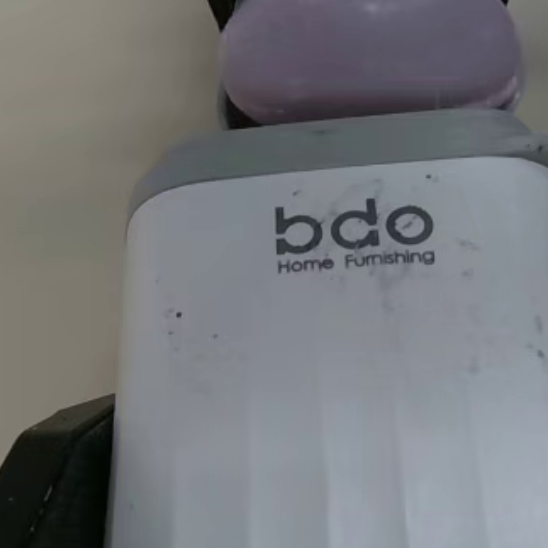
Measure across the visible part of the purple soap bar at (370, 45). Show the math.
True size ≈ 4.5 cm
Opposite edges: (223, 45), (518, 45)
Size in the image = 518 - 223 = 295 px
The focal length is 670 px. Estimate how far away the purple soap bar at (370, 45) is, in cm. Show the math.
Depth = focal length × true size / size in the image = 670 × 4.5 / 295 = 10.2 cm
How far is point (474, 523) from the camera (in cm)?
6.4
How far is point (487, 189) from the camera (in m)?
0.082
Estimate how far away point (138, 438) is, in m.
0.073
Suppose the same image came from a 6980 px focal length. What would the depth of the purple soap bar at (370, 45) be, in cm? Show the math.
Depth = focal length × true size / size in the image = 6980 × 4.5 / 295 = 106.5 cm
